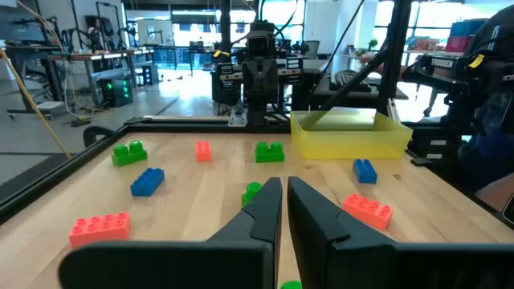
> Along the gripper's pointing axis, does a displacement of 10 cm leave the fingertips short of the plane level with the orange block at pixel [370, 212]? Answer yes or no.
Yes
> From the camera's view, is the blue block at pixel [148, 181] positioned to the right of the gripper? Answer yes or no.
No
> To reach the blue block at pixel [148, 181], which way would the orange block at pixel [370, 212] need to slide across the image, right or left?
left
